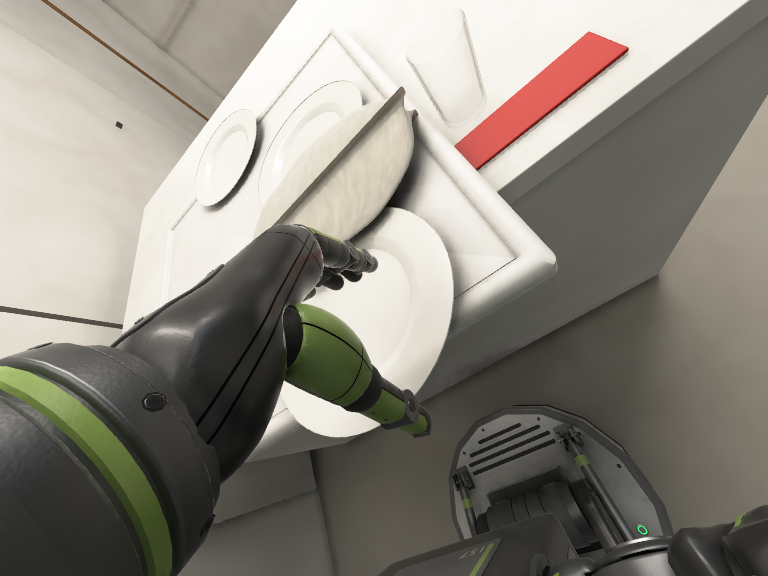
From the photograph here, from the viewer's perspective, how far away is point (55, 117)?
1.431 metres

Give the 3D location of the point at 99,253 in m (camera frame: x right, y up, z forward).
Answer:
(-1.224, 0.148, 1.215)

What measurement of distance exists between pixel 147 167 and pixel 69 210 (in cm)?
64.9

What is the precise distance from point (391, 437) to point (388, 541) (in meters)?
0.382

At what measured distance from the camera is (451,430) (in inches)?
45.35

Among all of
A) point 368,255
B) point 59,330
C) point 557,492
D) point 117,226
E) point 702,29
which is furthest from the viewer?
point 117,226

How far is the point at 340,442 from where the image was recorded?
4.386ft

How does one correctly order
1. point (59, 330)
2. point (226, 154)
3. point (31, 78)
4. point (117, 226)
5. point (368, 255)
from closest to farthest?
1. point (368, 255)
2. point (226, 154)
3. point (59, 330)
4. point (117, 226)
5. point (31, 78)

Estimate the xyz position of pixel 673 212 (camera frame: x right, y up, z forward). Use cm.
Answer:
(59.5, 15.5, 58.1)

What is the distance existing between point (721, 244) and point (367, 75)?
3.820 feet

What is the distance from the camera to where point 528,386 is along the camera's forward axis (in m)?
1.049

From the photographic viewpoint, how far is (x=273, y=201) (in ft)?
1.549

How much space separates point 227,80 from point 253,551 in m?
4.230

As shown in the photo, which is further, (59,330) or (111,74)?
(111,74)

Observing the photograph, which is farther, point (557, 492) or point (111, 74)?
point (111, 74)

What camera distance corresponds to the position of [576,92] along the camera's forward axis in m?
0.317

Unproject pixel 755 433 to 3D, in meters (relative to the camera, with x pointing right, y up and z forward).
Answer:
(0.969, -0.379, 0.737)

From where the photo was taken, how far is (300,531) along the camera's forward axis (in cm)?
123.5

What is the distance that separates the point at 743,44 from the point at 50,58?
2863mm

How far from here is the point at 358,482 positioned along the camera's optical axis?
130.9 cm

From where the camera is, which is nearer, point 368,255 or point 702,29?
point 368,255

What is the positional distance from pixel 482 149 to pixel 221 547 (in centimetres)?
144.8

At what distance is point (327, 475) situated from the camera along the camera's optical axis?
1.412 metres
